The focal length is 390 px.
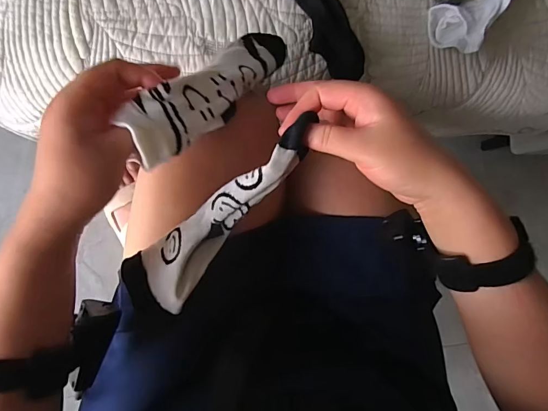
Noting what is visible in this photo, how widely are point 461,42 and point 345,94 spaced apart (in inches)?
9.89

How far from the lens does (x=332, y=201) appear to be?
1.360 feet

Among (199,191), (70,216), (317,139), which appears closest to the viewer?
(70,216)

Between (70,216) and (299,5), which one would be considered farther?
(299,5)

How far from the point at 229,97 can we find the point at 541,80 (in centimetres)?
44.1

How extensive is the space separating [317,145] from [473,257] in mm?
145

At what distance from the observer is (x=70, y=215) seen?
10.64 inches

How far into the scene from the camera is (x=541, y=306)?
0.287 metres

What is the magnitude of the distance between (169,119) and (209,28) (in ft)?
0.604

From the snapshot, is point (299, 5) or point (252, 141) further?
point (299, 5)

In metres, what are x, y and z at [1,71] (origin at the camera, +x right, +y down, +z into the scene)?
(-0.302, -0.149, 0.421)

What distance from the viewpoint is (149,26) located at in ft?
1.367

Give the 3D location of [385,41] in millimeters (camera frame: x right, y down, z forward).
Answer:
(134, -198, 459)

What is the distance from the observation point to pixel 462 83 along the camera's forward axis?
498mm

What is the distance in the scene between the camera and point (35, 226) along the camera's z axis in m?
0.260

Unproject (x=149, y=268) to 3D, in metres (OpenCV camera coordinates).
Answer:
(-0.106, 0.053, 0.331)

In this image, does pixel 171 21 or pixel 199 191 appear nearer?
pixel 199 191

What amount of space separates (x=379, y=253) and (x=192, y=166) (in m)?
0.206

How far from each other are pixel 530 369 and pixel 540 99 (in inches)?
15.79

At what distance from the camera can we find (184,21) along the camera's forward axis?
0.421 meters

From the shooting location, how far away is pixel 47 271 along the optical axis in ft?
0.905

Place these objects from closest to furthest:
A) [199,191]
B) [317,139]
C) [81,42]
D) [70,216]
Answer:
[70,216] → [317,139] → [199,191] → [81,42]

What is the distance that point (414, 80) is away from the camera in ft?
1.575
